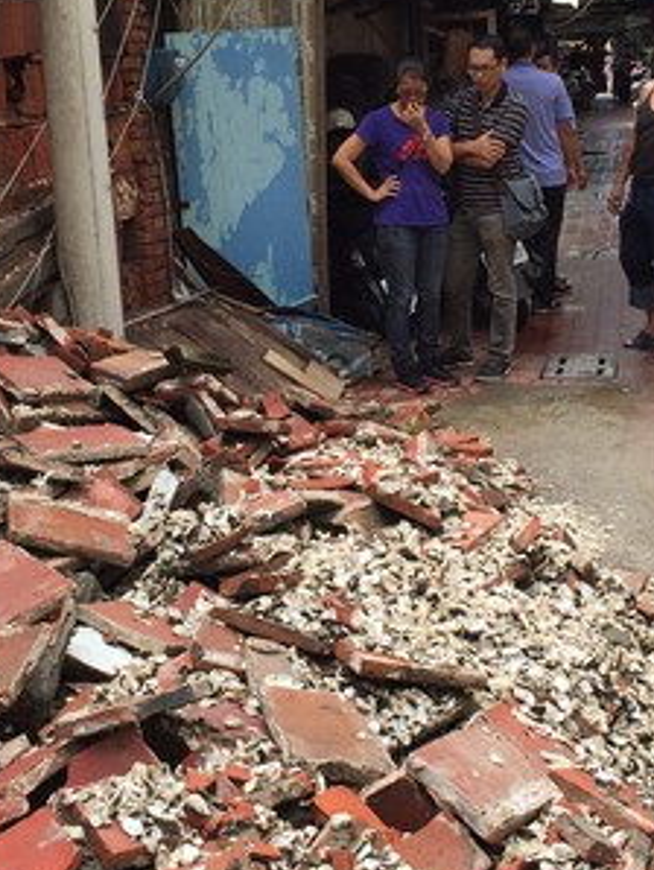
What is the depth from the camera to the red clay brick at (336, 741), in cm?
329.1
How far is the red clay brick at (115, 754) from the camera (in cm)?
306.8
